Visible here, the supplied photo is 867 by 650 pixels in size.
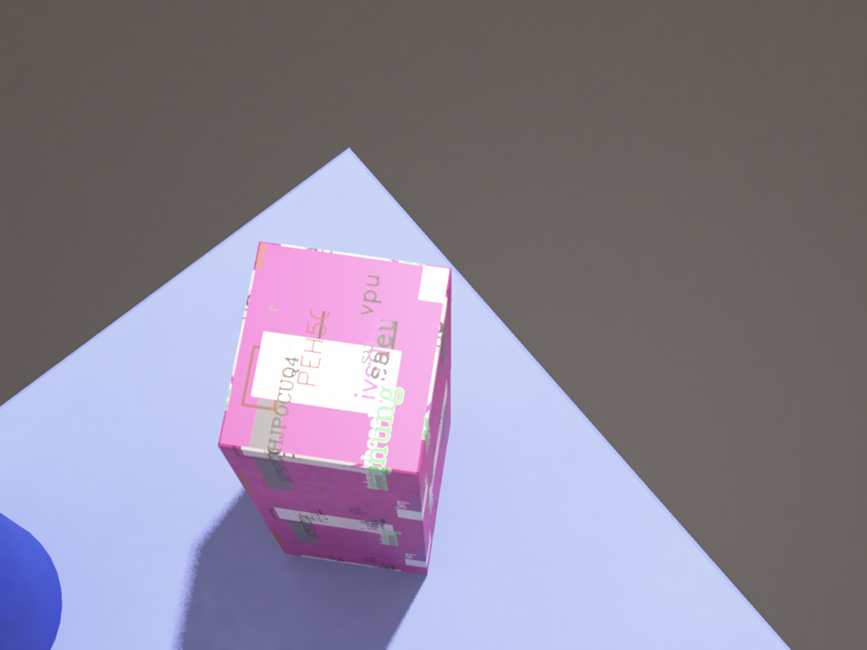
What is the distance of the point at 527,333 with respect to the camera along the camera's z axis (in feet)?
4.901

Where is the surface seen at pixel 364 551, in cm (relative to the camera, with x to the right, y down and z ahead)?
(-3.0, 10.0, 66.6)

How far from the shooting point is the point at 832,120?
5.126 ft

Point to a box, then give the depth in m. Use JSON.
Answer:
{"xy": [343, 404], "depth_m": 0.506}

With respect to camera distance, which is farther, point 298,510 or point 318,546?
point 318,546

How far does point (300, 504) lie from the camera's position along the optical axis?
1.904 feet

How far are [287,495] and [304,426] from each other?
72mm

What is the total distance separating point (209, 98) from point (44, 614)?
38.48 inches

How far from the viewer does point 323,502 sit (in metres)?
0.570

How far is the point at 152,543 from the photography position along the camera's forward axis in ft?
2.335

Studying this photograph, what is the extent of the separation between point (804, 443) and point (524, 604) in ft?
2.687

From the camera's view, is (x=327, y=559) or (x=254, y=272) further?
(x=327, y=559)

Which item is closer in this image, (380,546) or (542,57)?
(380,546)

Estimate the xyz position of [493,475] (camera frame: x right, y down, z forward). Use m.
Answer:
(0.029, 0.072, 0.720)

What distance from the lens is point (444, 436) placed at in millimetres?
667

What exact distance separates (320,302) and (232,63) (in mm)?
1119

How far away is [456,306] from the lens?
74.7 centimetres

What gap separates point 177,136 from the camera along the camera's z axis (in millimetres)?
1564
